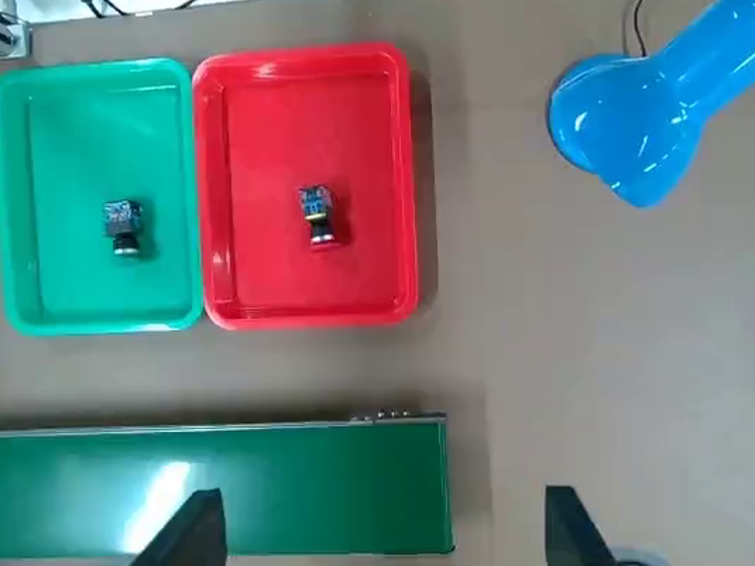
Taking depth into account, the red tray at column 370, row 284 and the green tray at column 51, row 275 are 0.424 meters apart.
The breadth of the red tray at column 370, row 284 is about 0.263 meters.
